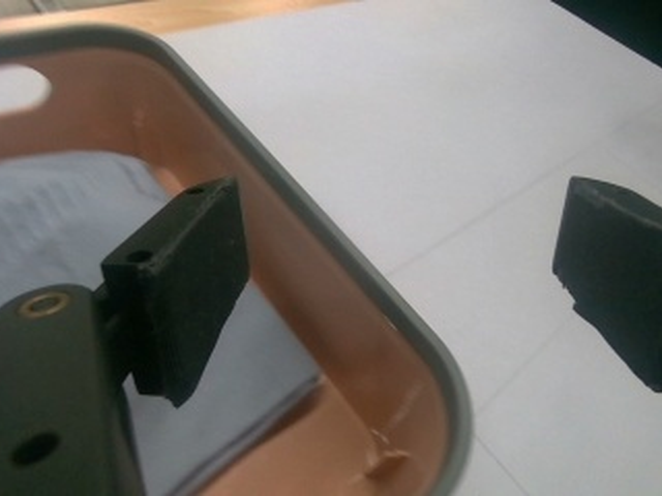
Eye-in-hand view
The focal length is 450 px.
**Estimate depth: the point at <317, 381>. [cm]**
22.7 cm

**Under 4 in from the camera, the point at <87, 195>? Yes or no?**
no

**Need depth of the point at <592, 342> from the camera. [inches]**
10.4 in

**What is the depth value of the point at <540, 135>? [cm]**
39.7 cm

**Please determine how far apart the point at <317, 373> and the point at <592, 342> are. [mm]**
174 mm

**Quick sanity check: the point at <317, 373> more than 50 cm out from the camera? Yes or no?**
no

